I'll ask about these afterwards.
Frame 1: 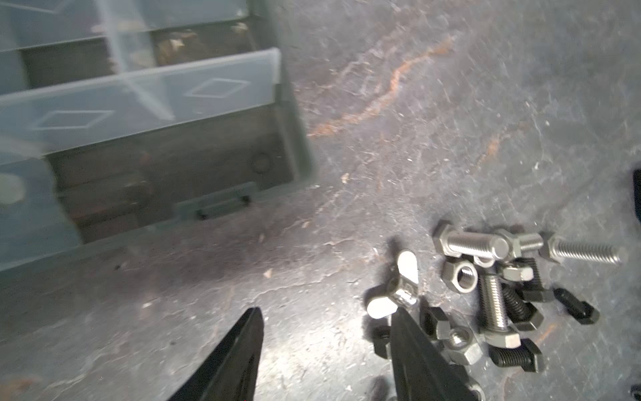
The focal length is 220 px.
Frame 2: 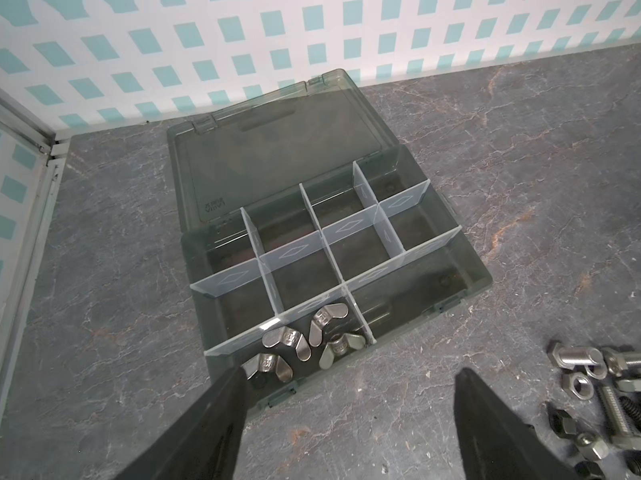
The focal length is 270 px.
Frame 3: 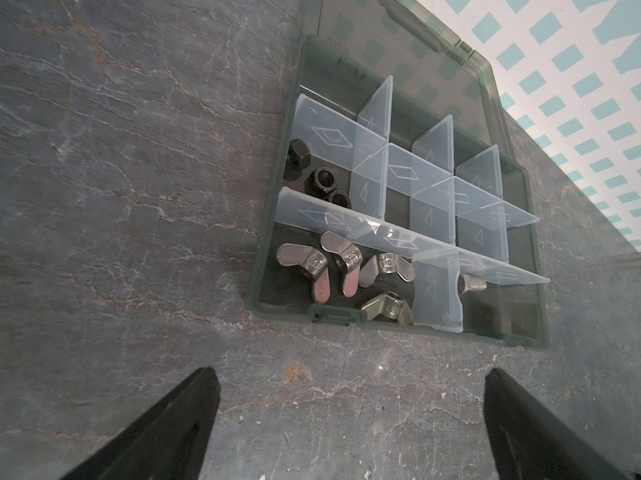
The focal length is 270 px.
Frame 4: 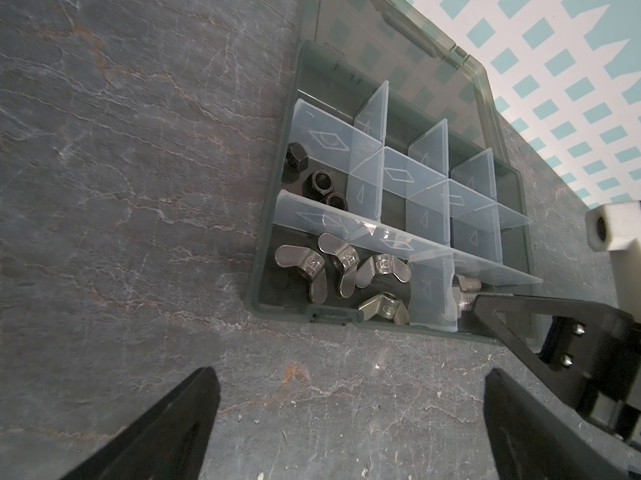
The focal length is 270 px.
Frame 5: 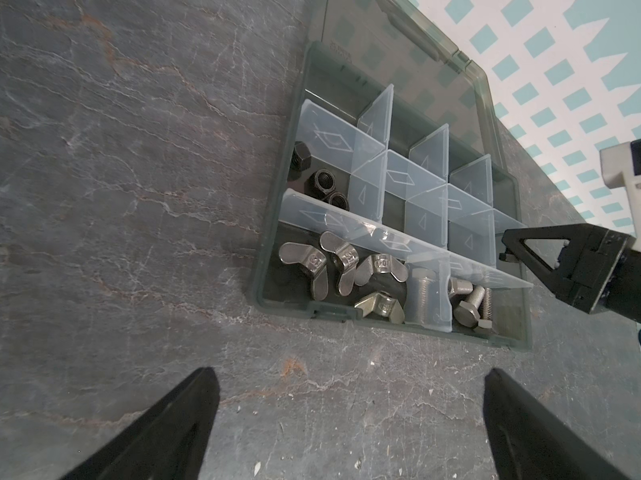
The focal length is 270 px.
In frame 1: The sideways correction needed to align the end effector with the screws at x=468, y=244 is 10.8 centimeters to the right.
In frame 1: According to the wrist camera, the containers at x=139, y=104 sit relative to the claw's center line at 7.5 centimeters up.
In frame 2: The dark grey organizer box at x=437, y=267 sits 27.1 centimeters from the gripper's fingertips.
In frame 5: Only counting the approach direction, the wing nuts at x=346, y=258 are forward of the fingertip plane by 12.9 centimeters.
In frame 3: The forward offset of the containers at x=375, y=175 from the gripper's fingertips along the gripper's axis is 14.5 centimeters.
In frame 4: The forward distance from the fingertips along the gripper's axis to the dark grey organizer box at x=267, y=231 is 8.2 centimeters.
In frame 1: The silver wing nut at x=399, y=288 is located 9.2 centimeters from the end effector's fingertips.
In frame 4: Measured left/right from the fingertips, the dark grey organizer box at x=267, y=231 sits 4.5 centimeters to the left.
